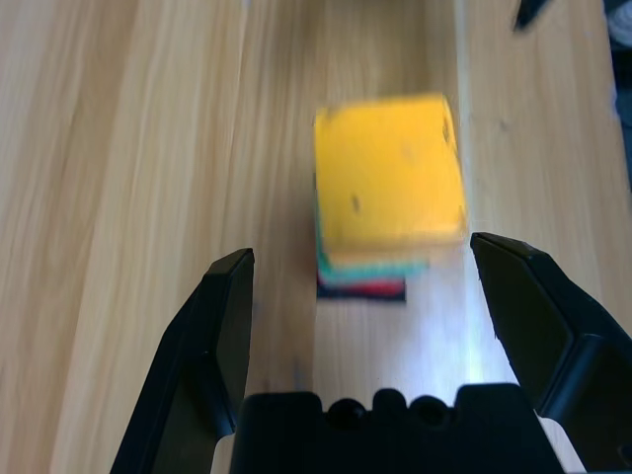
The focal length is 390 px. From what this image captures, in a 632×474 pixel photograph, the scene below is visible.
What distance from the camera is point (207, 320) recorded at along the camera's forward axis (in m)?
0.085

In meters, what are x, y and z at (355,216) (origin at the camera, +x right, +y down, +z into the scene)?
(0.013, -0.007, 0.125)

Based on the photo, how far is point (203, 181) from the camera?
0.237 m

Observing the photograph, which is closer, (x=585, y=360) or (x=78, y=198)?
(x=585, y=360)

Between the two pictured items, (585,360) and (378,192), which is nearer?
(585,360)

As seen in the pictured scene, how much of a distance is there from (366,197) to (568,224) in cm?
15.2

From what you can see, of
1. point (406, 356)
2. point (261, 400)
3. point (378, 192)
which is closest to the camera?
point (261, 400)

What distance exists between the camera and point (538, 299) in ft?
0.281

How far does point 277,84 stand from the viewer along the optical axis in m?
0.249

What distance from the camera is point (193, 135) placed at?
245 millimetres

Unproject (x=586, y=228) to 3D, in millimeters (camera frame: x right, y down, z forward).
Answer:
(148, -6, 213)

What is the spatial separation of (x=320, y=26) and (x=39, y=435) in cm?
29.4

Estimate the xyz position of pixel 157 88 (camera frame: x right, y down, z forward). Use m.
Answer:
(-0.104, -0.099, 0.255)

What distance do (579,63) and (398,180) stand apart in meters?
0.194

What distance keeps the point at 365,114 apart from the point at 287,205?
0.107 metres

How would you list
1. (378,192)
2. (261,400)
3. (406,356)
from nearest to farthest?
(261,400)
(378,192)
(406,356)

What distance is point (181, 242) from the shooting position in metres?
0.229

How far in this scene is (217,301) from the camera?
0.297 ft

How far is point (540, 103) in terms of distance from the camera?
0.232m

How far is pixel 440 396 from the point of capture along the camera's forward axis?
199 millimetres

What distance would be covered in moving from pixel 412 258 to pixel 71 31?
288 millimetres

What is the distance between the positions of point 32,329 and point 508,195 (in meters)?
0.284
